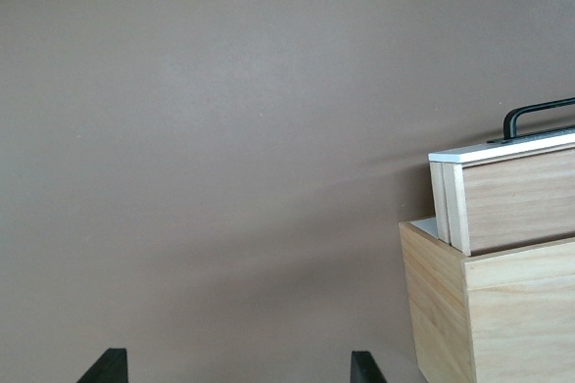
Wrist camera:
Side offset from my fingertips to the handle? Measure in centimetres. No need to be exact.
Around 28 cm to the right.
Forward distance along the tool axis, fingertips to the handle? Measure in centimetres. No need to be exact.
26 cm forward.
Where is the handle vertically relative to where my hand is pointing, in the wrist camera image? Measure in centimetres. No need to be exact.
A correction of 15 cm up.
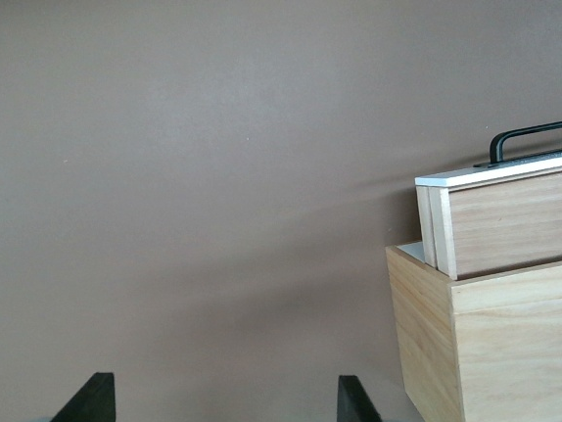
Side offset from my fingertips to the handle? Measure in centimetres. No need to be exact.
Around 28 cm to the right.
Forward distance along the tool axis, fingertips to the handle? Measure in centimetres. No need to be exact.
26 cm forward.
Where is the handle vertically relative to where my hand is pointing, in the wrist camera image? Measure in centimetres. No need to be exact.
A correction of 15 cm up.
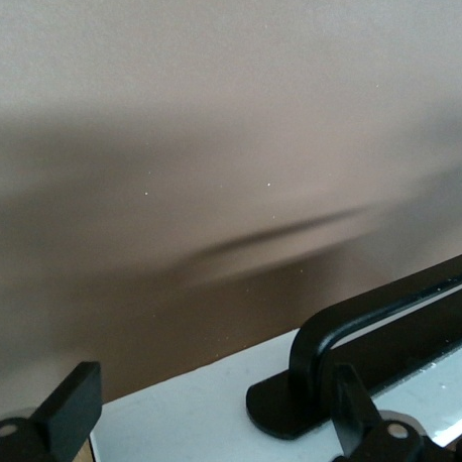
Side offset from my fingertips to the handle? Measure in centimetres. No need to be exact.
Around 5 cm to the right.
